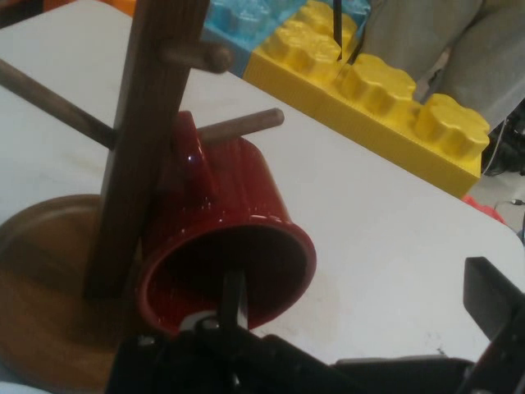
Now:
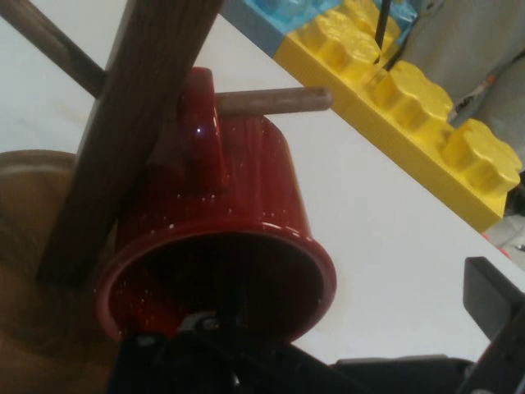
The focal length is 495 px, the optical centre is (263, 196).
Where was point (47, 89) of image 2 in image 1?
[57, 145]
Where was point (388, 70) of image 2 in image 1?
[352, 63]
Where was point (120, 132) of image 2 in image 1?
[133, 171]
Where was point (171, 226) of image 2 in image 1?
[183, 230]
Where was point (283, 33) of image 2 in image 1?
[249, 50]
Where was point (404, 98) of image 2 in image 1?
[370, 87]
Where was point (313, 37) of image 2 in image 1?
[277, 48]
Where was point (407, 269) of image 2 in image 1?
[390, 238]
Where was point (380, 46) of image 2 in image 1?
[339, 44]
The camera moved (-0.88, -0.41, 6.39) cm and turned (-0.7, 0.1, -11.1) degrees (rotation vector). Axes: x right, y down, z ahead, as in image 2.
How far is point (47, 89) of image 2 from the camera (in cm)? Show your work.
Match in image 1: (57, 145)
Lens distortion: small
Without the rotation = (57, 145) rotated by (0.7, -0.1, 11.1) degrees = (70, 100)
Disparity in x = 70 − 47 = 23 px
Pixels from centre = 70 − 263 = -193 px
Depth = (focal length × move right − pixels from centre × move ahead) ÷ disparity = (495 × (-0.88) − (-193) × 6.39) ÷ 23 = (-435.6 − (-1233.27)) ÷ 23 = 797.67 ÷ 23 = 34.7 cm
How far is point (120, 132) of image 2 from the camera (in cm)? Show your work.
Match in image 1: (133, 171)
Lens distortion: small
Without the rotation = (133, 171) rotated by (0.7, -0.1, 11.1) degrees = (140, 140)
Disparity in x = 140 − 120 = 20 px
Pixels from centre = 140 − 263 = -123 px
Depth = (focal length × move right − pixels from centre × move ahead) ÷ disparity = (495 × (-0.88) − (-123) × 6.39) ÷ 20 = (-435.6 − (-785.97)) ÷ 20 = 350.37 ÷ 20 = 17.5 cm
